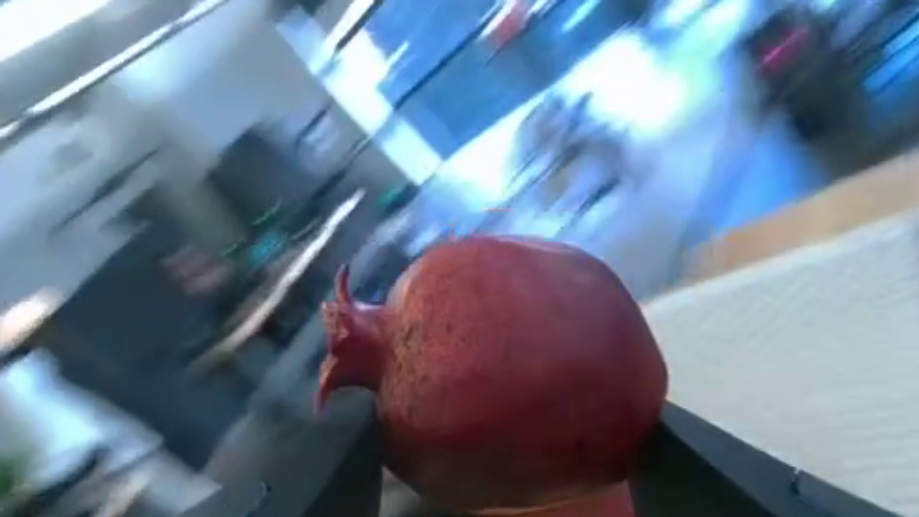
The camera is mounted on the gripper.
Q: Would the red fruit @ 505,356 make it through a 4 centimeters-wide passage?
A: no
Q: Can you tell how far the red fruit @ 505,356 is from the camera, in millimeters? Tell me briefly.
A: Measured from the camera, the red fruit @ 505,356 is 86 millimeters away.
